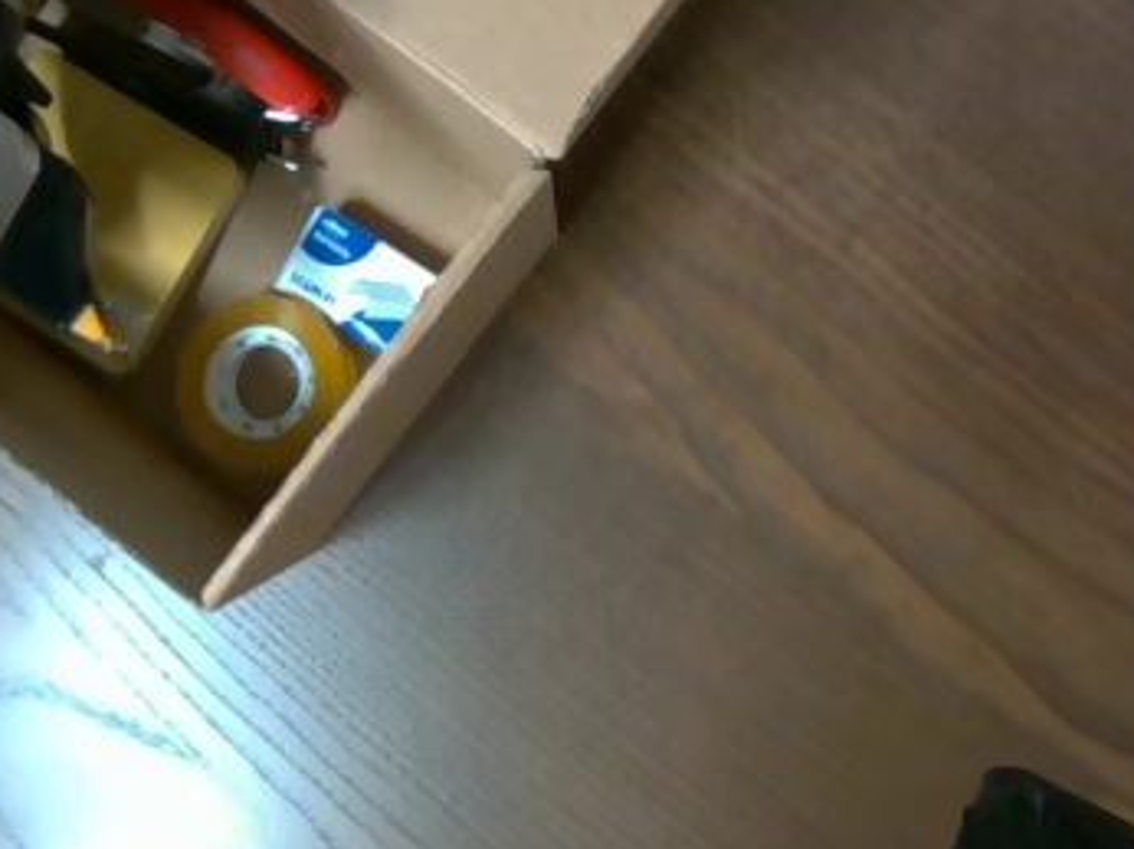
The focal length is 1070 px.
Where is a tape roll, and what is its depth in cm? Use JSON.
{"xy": [263, 329], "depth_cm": 33.4}
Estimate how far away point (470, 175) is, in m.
0.328
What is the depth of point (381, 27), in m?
0.244
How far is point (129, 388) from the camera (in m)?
0.353
